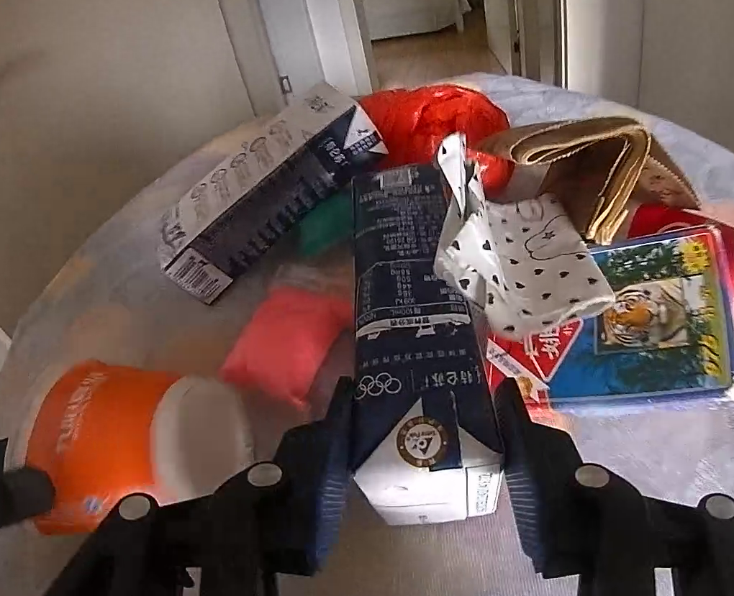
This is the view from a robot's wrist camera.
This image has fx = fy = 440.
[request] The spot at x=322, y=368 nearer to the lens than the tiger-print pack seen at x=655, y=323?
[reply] Nope.
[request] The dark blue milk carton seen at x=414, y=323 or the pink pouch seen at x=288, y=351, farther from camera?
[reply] The pink pouch.
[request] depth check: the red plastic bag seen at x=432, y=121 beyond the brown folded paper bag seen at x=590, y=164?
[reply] Yep.
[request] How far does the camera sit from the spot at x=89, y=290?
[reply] Around 28.5 cm.
